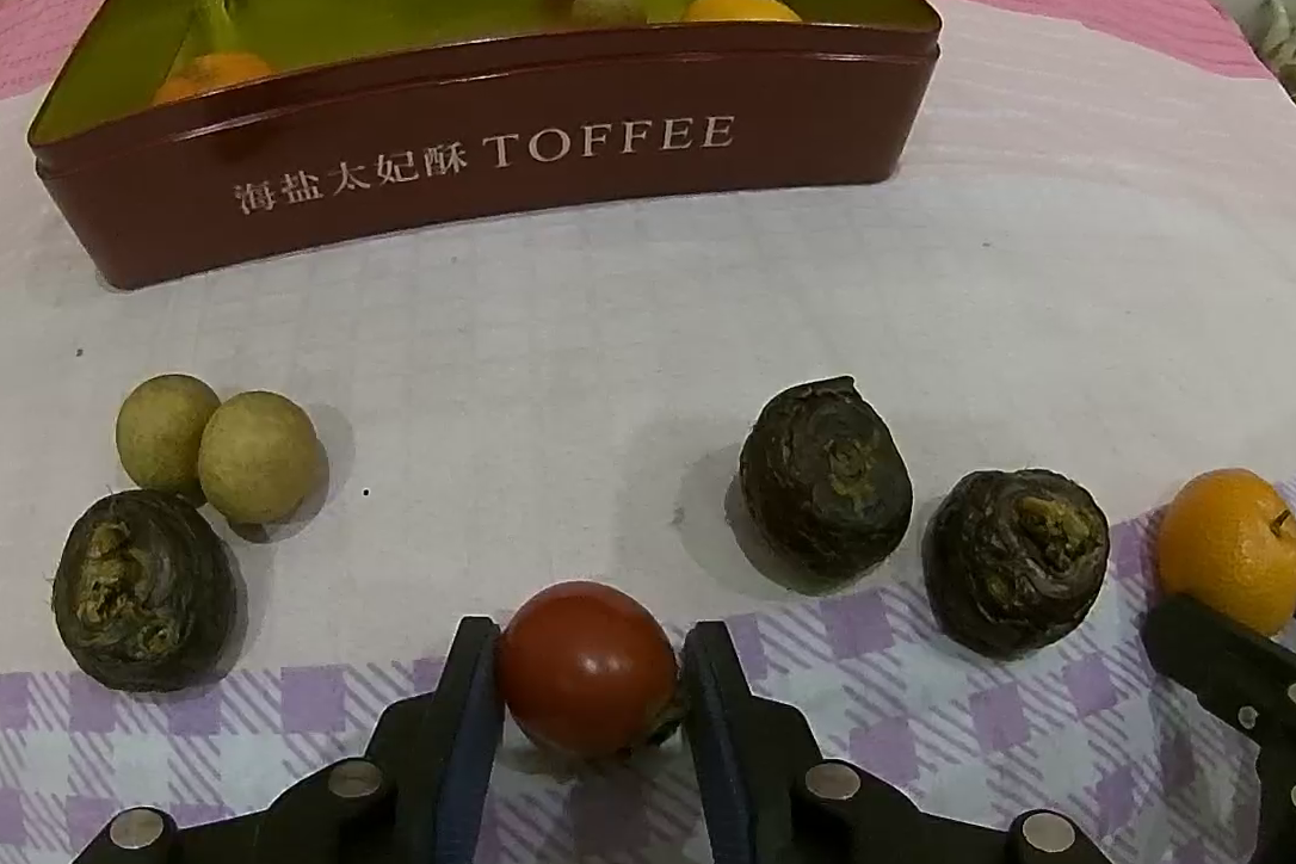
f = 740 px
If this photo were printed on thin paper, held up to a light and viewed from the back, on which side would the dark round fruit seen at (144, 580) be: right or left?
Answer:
right
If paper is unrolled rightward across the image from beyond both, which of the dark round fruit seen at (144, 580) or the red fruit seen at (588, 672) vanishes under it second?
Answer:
the red fruit
